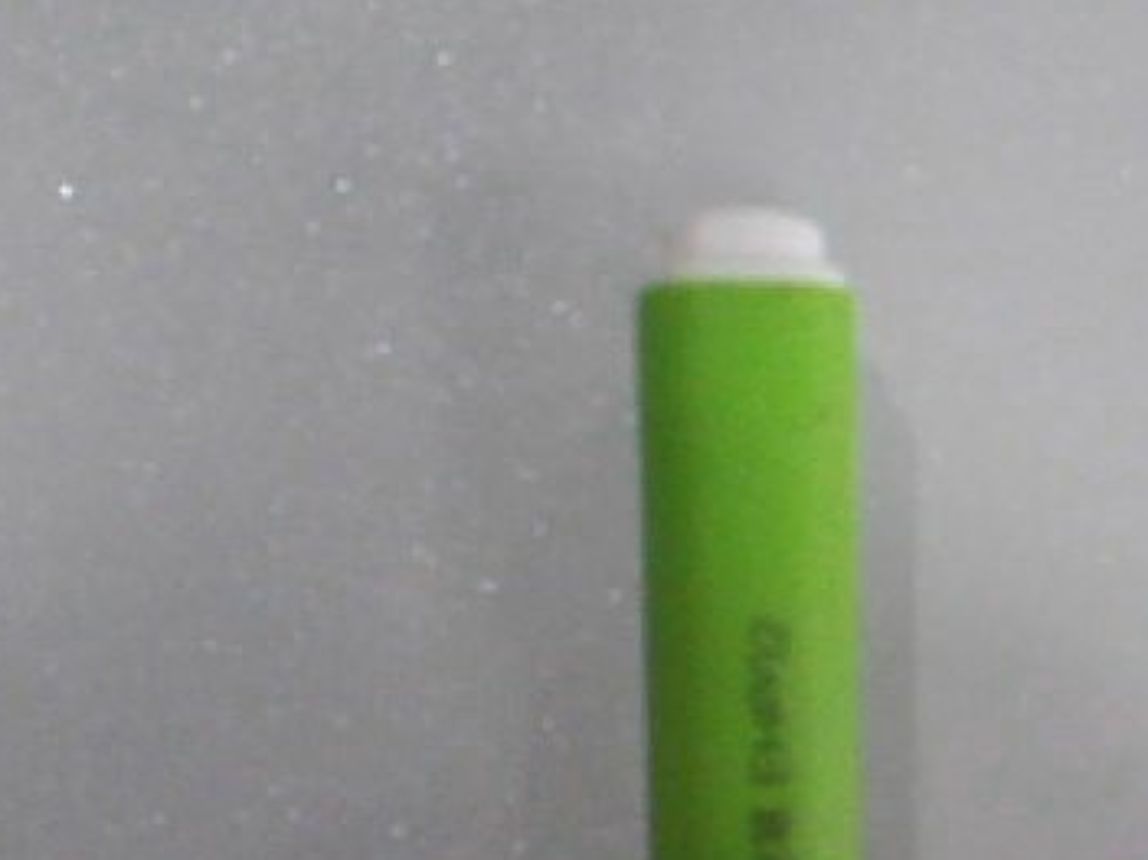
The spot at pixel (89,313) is 0.0 cm above the table.
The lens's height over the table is 12.2 cm.
